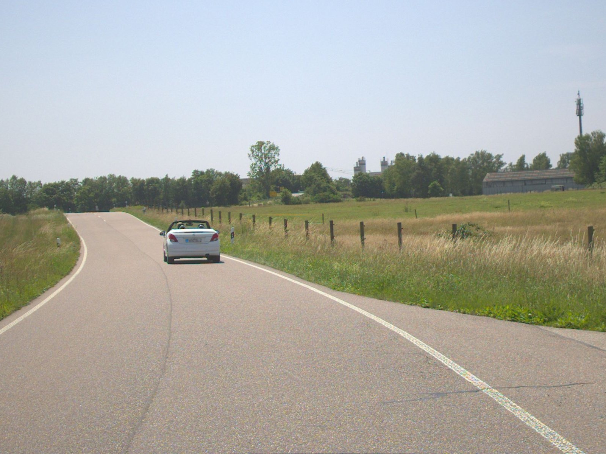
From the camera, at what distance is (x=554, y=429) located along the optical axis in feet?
29.3

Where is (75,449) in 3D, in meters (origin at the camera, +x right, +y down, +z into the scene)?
(-1.54, 1.50, 8.82)

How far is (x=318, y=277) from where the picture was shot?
3027 cm

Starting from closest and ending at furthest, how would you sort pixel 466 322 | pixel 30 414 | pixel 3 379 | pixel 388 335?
pixel 30 414 → pixel 3 379 → pixel 388 335 → pixel 466 322

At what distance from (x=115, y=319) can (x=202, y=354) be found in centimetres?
652

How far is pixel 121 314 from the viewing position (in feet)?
69.7

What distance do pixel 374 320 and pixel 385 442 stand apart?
997cm

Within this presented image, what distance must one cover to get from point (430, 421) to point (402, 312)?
1054 centimetres

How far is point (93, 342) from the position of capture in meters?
16.9

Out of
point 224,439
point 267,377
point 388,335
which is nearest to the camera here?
point 224,439

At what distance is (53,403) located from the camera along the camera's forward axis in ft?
37.2

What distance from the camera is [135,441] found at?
8877mm

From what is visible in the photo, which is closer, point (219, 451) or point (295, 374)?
point (219, 451)

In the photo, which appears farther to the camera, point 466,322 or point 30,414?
point 466,322

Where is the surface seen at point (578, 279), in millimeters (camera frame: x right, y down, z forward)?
(4301, 809, 20230)

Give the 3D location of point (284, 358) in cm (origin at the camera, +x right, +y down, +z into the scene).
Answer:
(-19, 139, 1376)

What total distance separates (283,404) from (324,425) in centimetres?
106

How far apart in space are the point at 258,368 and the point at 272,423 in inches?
136

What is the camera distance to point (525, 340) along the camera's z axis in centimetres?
1550

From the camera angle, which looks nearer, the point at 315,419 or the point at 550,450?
the point at 550,450

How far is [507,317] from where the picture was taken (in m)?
18.6

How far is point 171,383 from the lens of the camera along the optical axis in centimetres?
1193

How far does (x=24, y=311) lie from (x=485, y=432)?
1638cm
